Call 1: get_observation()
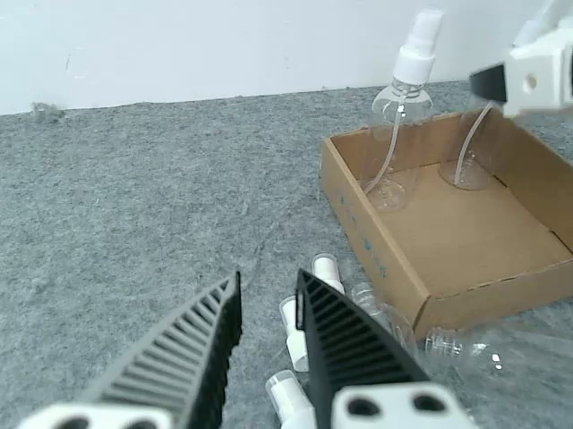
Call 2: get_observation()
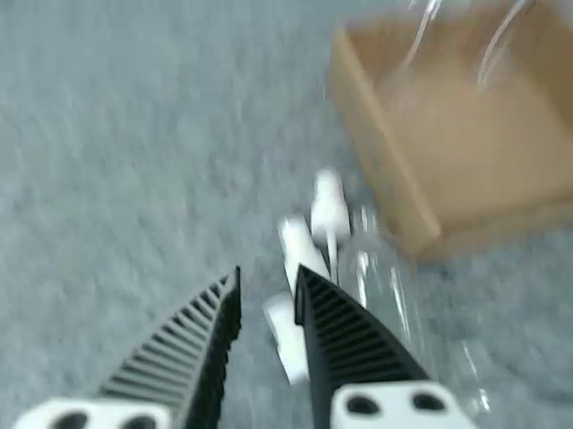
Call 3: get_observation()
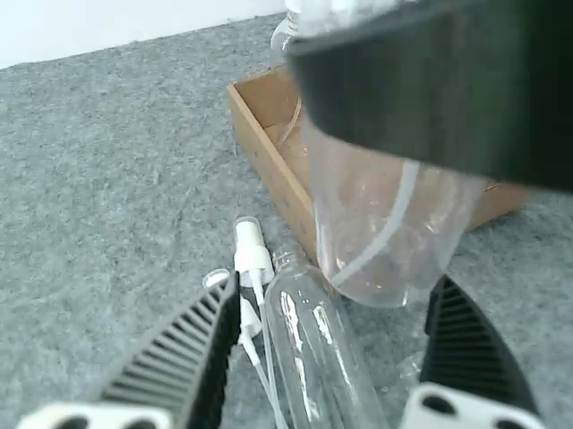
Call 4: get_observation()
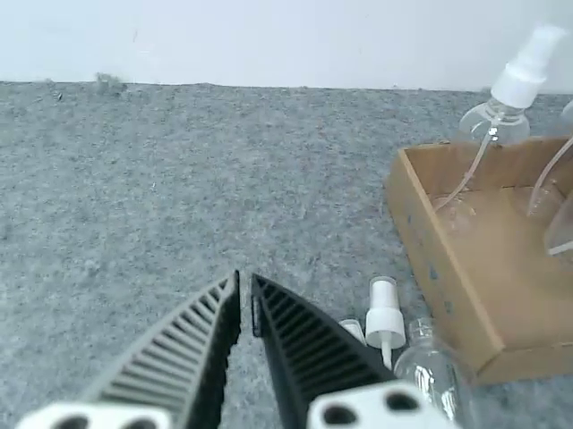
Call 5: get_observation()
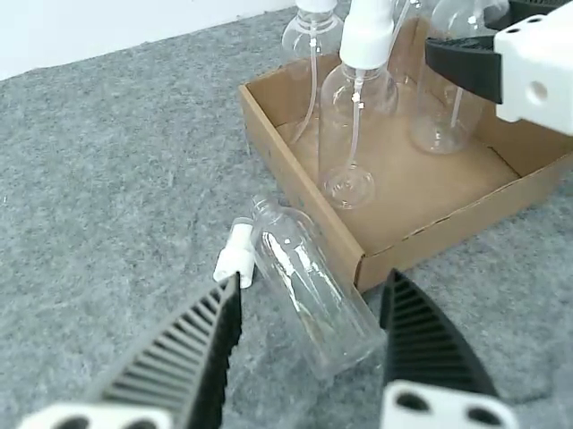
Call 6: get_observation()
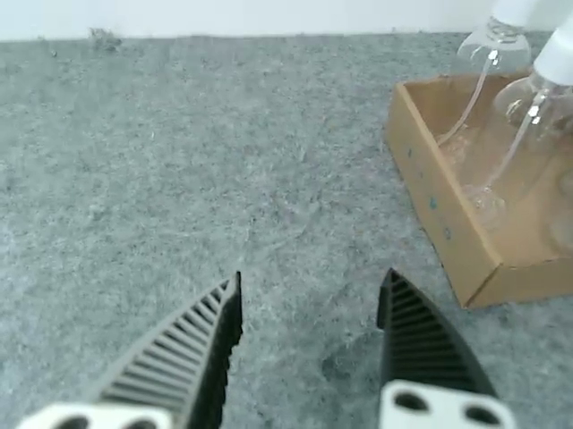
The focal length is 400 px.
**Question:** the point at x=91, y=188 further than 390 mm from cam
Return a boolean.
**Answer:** False

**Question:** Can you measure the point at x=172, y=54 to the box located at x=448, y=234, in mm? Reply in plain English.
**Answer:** Measured in 3D, the distance from the point at x=172, y=54 to the box located at x=448, y=234 is 321 mm.

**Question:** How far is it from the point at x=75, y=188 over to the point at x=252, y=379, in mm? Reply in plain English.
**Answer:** The segment joining the point at x=75, y=188 and the point at x=252, y=379 has a length of 203 mm.

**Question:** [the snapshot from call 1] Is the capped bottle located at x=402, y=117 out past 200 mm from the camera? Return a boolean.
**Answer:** True

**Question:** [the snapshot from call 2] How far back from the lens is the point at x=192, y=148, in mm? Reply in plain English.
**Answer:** From where the picture was taken, the point at x=192, y=148 is about 293 mm away.

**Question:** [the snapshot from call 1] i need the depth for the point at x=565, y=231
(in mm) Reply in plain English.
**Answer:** Relative to the camera, the point at x=565, y=231 sits at a depth of 306 mm.

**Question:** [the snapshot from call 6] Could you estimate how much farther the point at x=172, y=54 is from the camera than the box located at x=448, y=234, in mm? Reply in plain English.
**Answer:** Along the optical axis, the point at x=172, y=54 is offset behind the box located at x=448, y=234 by 159 mm.

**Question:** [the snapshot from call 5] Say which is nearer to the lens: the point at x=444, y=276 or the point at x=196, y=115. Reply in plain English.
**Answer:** Looking at the point at x=444, y=276 and the point at x=196, y=115, the camera sits closer to the point at x=444, y=276.

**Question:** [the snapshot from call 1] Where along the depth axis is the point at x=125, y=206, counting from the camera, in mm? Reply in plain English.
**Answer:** The z-distance from the camera to the point at x=125, y=206 is 354 mm.

